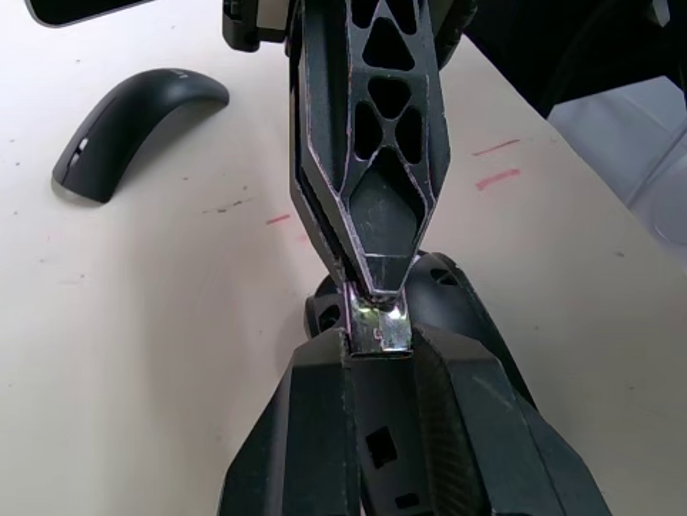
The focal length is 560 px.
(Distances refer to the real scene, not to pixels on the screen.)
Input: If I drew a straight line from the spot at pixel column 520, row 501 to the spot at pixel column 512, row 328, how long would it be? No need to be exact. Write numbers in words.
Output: one hundred forty-five millimetres
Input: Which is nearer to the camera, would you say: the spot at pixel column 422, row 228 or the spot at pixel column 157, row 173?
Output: the spot at pixel column 422, row 228
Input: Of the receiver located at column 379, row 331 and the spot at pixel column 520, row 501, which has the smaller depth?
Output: the spot at pixel column 520, row 501
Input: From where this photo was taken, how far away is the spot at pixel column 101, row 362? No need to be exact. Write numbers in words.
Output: two hundred twenty-four millimetres
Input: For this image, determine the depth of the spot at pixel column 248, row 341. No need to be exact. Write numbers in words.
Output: two hundred nineteen millimetres
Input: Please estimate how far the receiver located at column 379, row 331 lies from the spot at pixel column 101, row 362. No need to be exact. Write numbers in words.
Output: one hundred sixty-two millimetres
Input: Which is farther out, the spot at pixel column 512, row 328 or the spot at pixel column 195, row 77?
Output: the spot at pixel column 195, row 77
